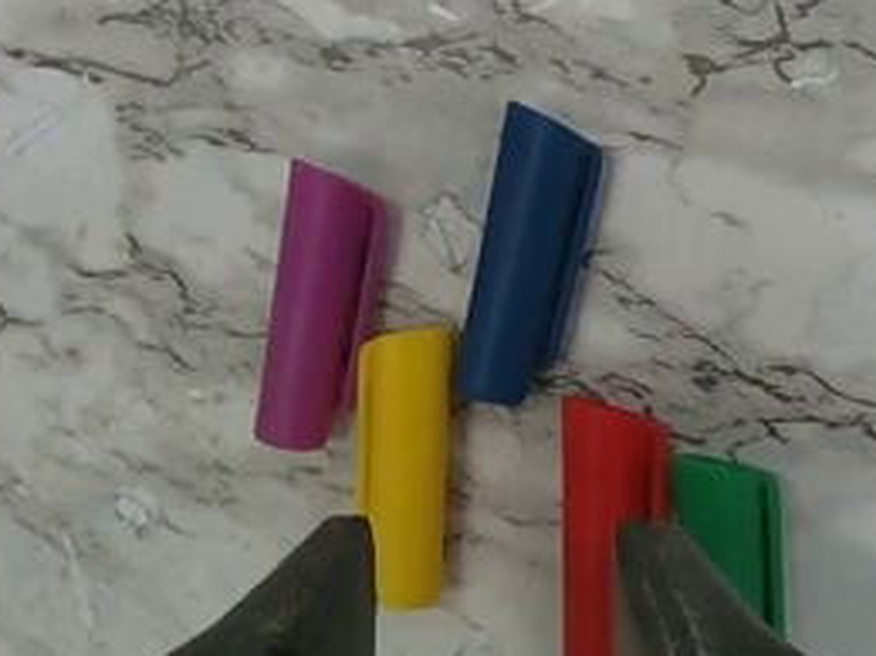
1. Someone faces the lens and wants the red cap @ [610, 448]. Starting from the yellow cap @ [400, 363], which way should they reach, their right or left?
Left
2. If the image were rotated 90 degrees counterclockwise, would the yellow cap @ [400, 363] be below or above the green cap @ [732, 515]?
Below
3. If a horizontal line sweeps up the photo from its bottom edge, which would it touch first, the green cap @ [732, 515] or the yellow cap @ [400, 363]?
The green cap
